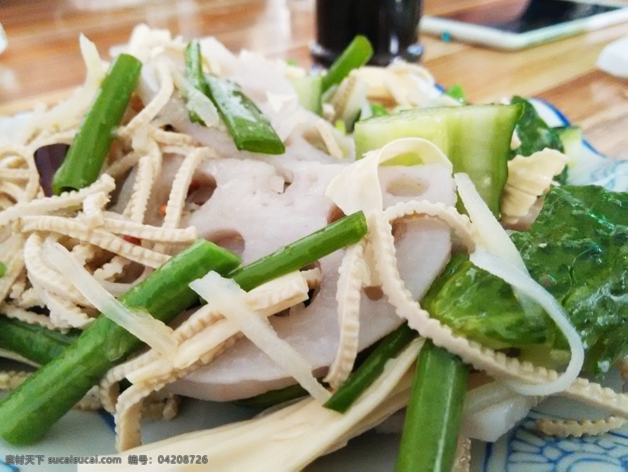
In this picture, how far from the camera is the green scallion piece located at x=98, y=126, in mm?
It's roughly 169 mm from the lens.
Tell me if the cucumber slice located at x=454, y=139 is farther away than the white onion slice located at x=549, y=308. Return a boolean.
True
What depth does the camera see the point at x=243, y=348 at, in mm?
The depth is 138 mm.
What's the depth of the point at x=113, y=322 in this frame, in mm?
Maybe 136 mm.
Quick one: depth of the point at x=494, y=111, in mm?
Somewhere near 163 mm.
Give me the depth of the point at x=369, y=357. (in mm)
Looks like 135 mm.
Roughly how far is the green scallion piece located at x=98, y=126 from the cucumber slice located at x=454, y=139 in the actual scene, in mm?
approx 71 mm
